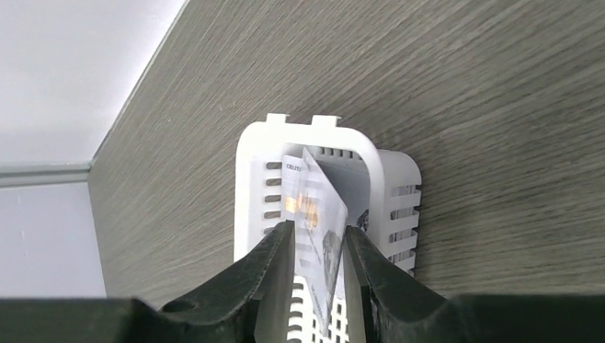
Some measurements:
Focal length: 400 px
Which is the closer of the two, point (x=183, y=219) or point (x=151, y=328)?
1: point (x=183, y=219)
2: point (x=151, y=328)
2
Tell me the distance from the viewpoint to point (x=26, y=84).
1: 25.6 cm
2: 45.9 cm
2
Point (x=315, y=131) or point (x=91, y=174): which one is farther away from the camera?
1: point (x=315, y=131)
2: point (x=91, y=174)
2
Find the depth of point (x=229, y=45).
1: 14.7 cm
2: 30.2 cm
2
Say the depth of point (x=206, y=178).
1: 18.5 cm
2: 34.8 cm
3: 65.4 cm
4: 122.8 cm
2
